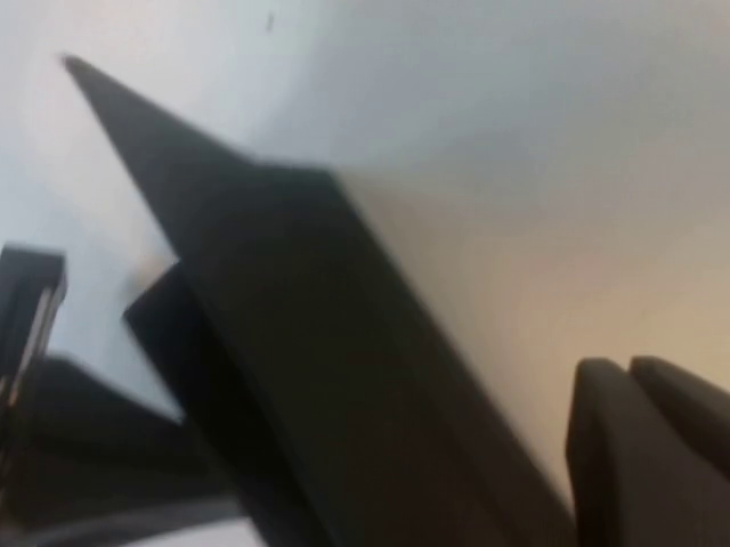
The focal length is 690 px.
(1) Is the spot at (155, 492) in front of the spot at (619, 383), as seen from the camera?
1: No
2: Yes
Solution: 1
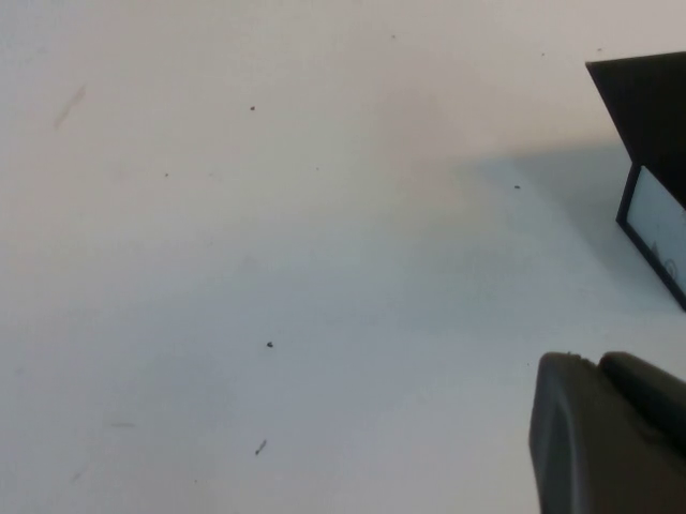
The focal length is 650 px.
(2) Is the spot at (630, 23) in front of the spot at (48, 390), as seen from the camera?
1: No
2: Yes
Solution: 1
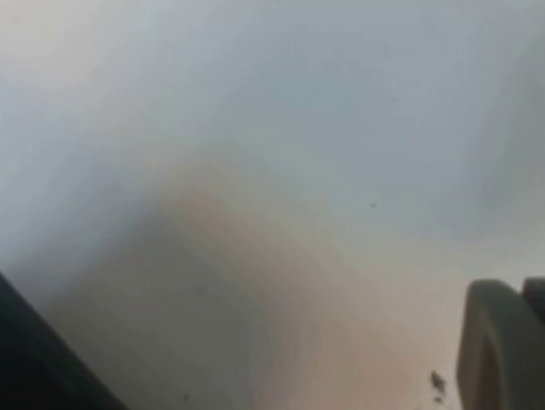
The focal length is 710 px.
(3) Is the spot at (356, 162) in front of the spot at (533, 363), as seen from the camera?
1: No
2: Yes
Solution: 1
